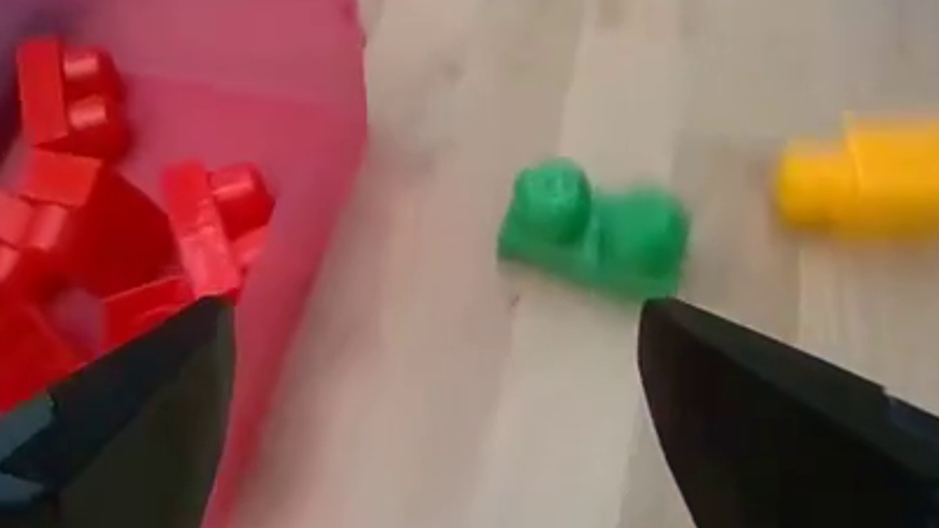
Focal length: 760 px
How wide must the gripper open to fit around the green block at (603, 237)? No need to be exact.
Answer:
0.03 metres
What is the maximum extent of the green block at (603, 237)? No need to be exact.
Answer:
0.06 metres
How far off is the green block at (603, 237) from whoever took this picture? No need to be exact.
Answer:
0.26 metres
